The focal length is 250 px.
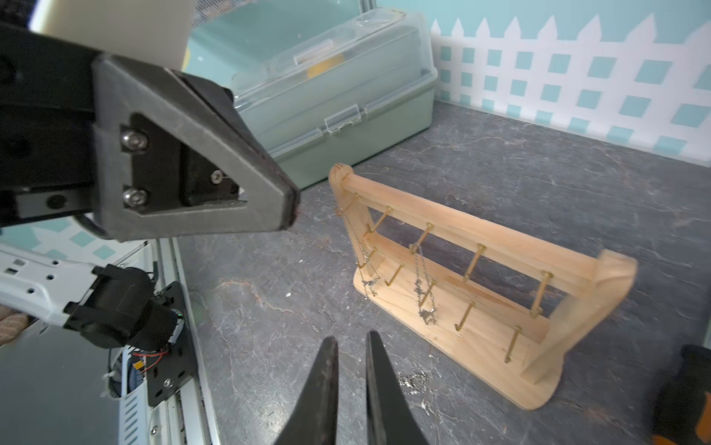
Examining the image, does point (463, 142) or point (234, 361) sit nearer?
point (234, 361)

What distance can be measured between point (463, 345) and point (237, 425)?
29.1cm

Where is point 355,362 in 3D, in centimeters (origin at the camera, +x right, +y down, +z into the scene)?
(0.8, 17.5, 31.8)

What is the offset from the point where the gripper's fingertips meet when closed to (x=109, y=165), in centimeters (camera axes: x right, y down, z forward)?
(-9.4, -6.9, 0.2)

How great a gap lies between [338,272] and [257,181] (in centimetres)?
34.2

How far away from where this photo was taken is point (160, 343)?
0.38 meters

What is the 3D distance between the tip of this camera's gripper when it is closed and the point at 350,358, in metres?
0.26

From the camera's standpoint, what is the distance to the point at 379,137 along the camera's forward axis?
54.1 centimetres

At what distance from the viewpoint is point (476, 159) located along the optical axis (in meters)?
0.48

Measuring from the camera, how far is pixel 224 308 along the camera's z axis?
0.43m

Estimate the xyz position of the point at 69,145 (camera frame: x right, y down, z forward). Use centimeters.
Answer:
(-10.7, -2.5, 9.5)

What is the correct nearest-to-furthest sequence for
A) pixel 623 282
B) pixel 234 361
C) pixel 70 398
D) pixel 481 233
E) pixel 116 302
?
1. pixel 623 282
2. pixel 481 233
3. pixel 116 302
4. pixel 234 361
5. pixel 70 398

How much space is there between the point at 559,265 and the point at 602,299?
0.02m

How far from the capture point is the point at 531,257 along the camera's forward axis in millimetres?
159

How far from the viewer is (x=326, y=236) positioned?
18.34 inches

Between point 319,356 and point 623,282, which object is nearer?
point 319,356

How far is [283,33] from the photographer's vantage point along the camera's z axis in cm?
60.7

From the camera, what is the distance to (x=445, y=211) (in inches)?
7.89

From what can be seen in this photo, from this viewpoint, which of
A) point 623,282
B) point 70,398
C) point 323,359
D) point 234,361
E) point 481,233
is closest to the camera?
point 323,359

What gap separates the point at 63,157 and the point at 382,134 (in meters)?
0.50

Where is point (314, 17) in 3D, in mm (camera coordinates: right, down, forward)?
(-88, -468, 634)

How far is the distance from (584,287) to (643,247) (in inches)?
11.21

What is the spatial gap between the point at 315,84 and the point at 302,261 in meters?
0.30

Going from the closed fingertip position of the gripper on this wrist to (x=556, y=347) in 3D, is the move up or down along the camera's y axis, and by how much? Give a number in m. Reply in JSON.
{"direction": "down", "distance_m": 0.044}

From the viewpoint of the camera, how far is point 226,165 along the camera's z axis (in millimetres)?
83

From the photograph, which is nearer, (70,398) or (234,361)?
(234,361)

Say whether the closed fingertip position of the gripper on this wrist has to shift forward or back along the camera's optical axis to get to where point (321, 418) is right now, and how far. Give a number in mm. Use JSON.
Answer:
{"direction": "back", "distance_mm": 33}
